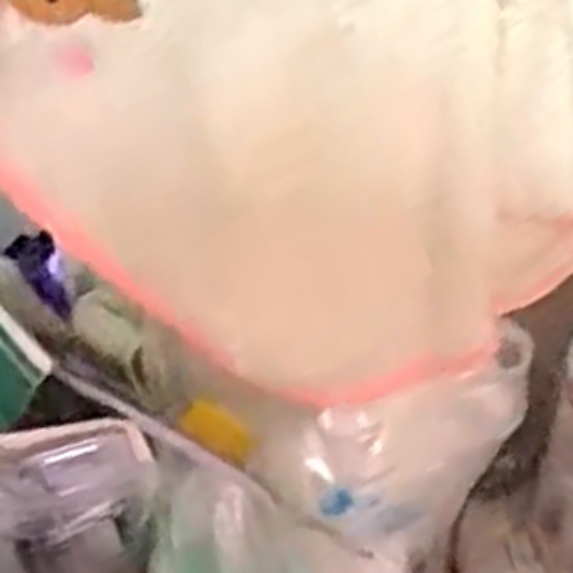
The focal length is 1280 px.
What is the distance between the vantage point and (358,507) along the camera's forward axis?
0.428m

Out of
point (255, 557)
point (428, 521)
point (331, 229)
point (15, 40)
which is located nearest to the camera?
point (15, 40)

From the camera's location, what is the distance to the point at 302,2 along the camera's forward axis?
1.001ft

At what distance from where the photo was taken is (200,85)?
0.320 metres

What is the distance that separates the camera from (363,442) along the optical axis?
401 mm

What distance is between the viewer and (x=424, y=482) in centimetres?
42.5

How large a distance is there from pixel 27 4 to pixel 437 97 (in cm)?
10.0

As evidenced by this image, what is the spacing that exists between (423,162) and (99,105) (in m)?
0.085

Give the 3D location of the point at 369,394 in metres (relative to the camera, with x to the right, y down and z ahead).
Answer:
(0.025, 0.033, 0.389)

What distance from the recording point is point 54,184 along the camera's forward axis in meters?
0.341

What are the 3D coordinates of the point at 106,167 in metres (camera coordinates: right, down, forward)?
(-0.045, -0.030, 0.338)

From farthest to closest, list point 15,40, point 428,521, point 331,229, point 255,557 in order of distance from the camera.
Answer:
point 428,521, point 255,557, point 331,229, point 15,40

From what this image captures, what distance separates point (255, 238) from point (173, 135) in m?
0.043

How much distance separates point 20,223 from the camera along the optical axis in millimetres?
483

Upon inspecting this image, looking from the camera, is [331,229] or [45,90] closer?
[45,90]

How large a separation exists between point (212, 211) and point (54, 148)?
0.047 metres

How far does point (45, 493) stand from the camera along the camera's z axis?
373 millimetres

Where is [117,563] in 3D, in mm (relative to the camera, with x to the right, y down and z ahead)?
(-53, 87, 403)

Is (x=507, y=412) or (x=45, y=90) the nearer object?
(x=45, y=90)

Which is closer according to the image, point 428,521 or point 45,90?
point 45,90

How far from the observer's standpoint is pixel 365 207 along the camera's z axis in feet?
1.176

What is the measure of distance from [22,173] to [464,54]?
11.4cm

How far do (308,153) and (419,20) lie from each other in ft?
0.162
